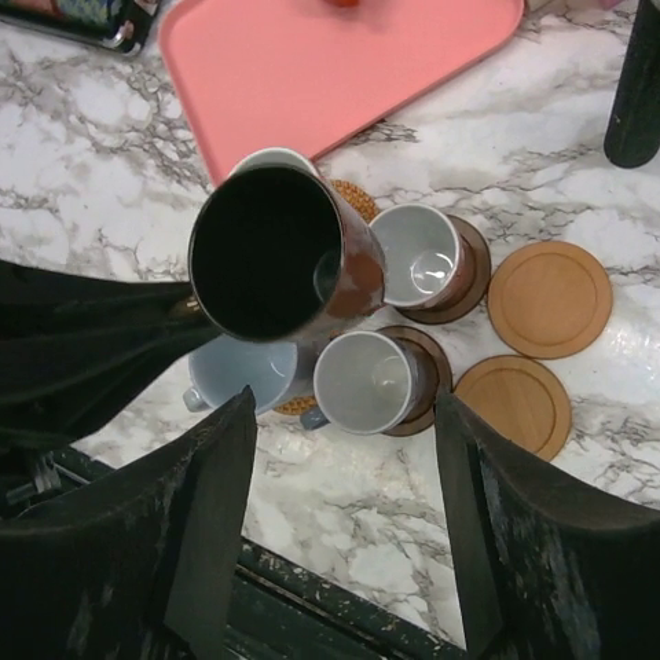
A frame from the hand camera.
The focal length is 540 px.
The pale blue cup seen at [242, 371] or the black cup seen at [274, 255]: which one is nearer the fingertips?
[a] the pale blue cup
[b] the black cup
b
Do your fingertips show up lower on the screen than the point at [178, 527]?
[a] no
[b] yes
a
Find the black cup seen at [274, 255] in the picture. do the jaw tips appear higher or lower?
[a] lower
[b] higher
a
